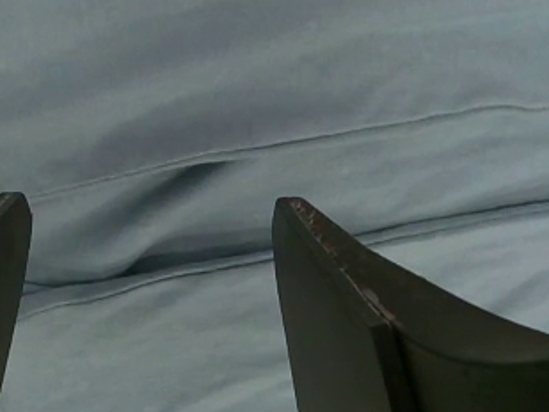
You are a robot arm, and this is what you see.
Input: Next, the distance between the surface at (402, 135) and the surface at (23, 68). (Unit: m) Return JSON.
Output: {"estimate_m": 0.137}
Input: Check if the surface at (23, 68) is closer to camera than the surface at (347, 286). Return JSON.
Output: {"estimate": false}
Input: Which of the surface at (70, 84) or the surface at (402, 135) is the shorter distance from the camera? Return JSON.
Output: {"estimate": "surface at (70, 84)"}
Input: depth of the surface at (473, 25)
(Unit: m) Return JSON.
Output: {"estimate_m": 0.250}
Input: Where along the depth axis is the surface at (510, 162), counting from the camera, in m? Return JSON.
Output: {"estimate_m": 0.279}
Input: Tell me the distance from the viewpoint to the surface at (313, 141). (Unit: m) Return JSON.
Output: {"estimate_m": 0.252}
